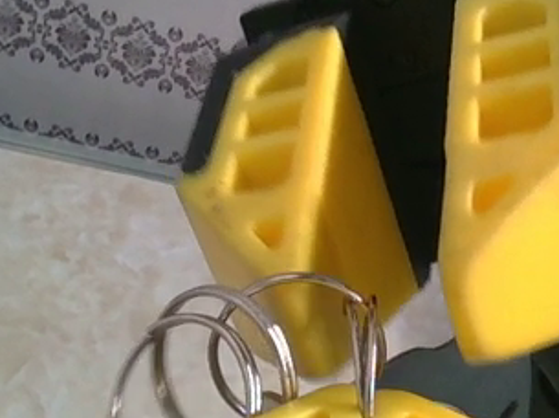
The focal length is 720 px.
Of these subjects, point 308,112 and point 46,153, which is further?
point 46,153

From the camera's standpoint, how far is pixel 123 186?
64.7cm

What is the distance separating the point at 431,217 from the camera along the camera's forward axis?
0.162 metres

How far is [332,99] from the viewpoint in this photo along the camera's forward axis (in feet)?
0.391

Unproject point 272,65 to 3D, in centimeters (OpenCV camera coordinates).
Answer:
(-0.1, -2.6, 13.2)

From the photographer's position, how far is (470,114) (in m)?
0.097

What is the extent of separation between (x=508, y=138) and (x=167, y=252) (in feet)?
1.711

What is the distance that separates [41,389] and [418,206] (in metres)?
0.381

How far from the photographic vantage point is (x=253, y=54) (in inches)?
5.45

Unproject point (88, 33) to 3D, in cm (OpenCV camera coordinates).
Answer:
(-17.4, -16.2, 67.8)

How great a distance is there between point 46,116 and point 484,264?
707 mm

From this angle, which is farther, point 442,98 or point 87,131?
point 87,131

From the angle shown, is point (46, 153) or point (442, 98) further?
point (46, 153)

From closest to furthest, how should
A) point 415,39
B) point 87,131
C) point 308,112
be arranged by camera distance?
point 308,112
point 415,39
point 87,131

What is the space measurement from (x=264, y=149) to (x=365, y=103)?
36 millimetres

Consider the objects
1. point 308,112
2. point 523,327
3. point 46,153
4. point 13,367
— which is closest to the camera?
point 523,327

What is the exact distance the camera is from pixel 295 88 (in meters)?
0.131

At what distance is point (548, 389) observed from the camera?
0.474 m

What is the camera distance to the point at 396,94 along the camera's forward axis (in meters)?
0.154

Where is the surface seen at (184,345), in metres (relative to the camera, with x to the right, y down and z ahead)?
(-0.066, 0.096, 0.527)

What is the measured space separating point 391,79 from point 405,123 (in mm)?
10

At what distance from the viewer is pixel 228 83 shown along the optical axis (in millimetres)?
133

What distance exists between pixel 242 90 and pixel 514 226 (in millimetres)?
62
